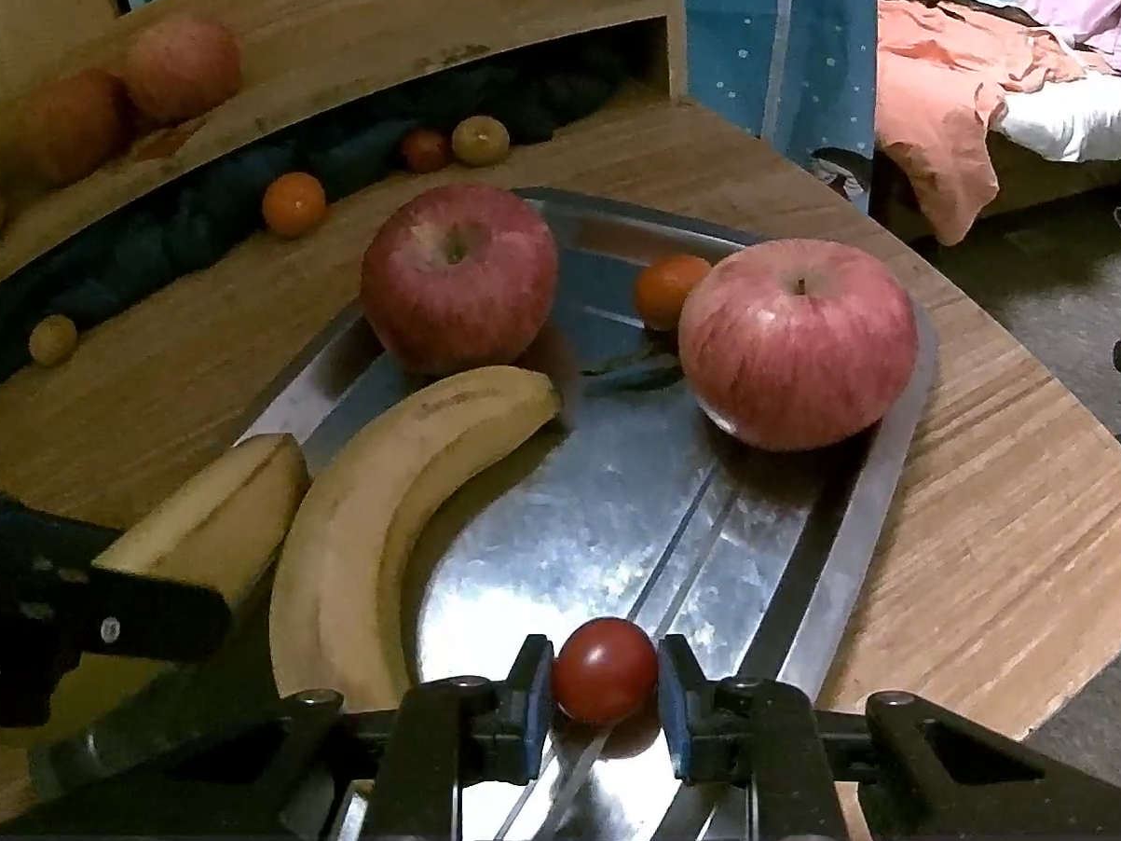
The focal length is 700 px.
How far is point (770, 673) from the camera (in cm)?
16.4
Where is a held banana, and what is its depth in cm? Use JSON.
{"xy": [224, 505], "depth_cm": 16.8}
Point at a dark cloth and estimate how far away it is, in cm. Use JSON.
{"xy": [160, 254], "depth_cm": 29.9}
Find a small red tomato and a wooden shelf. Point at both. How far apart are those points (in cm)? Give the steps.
Small red tomato: pixel (602, 668), depth ≈ 13.8 cm
Wooden shelf: pixel (375, 31), depth ≈ 32.6 cm
Offset across the image ≈ 32.9 cm
Depth offset = 32.6 - 13.8 = 18.8 cm
Total distance = sqrt(offset across the image^2 + depth offset^2) = sqrt(32.9^2 + 18.8^2) = 37.9 cm
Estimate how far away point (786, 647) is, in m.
0.165
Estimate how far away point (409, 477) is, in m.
0.190
